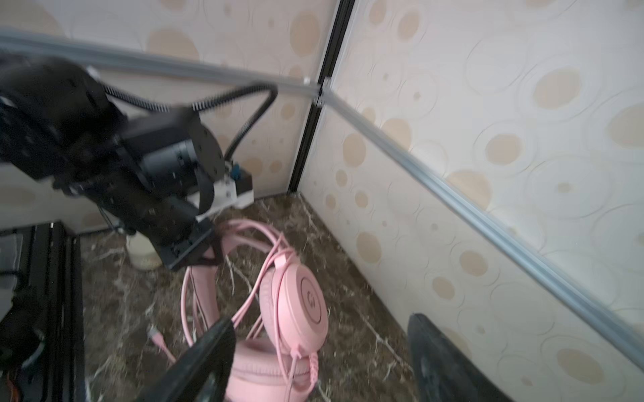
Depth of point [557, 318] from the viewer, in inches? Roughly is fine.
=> It's about 17 in away.
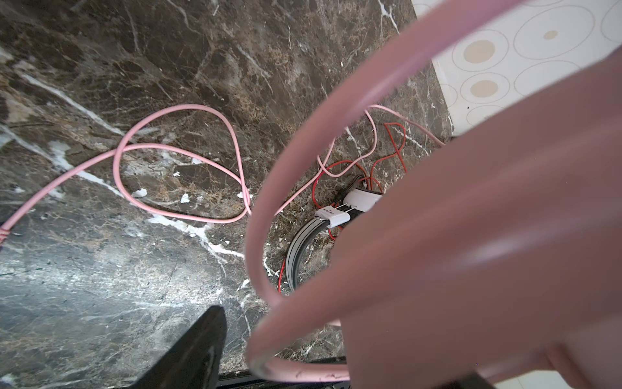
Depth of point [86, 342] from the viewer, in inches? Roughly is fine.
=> It's about 8 in away.
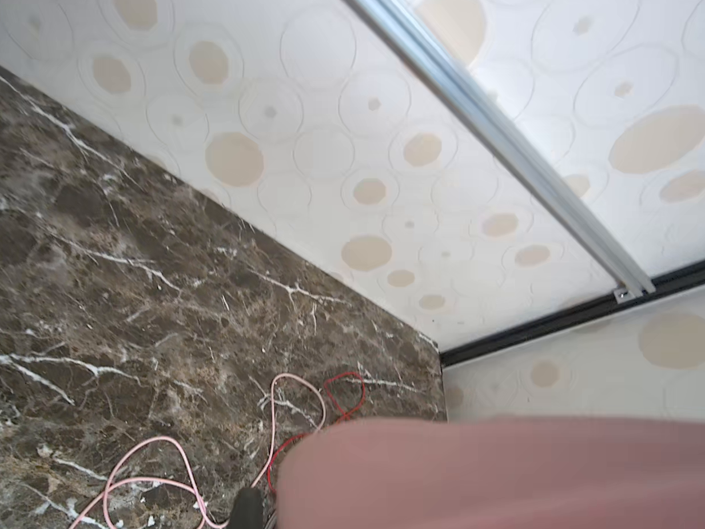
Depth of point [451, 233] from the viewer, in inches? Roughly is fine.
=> It's about 32 in away.
